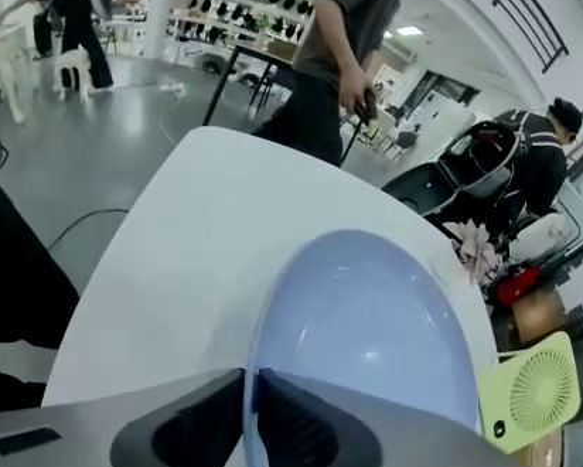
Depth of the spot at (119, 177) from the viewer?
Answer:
About 1.06 meters
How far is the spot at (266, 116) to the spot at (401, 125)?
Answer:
About 4.98 meters
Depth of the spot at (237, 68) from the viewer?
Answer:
About 3.12 meters
